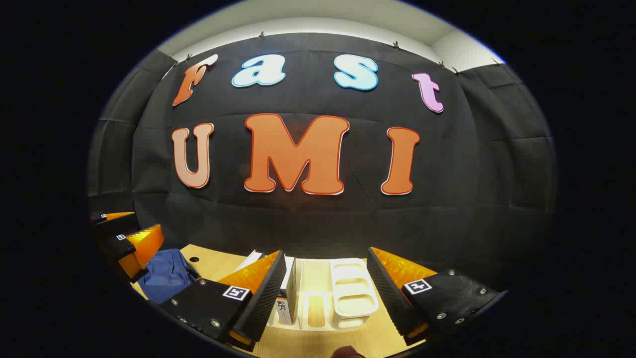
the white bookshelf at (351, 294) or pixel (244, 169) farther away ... pixel (244, 169)
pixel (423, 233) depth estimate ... 25in
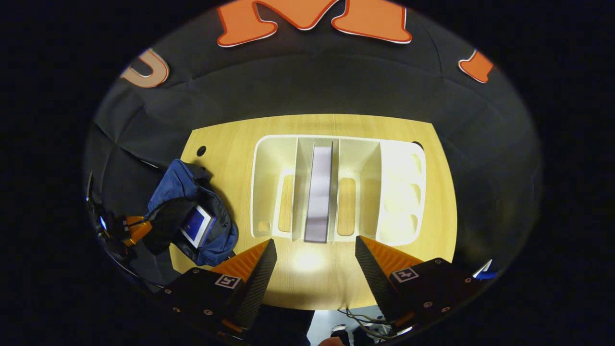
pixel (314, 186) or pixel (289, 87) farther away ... pixel (289, 87)
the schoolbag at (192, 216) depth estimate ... 16in
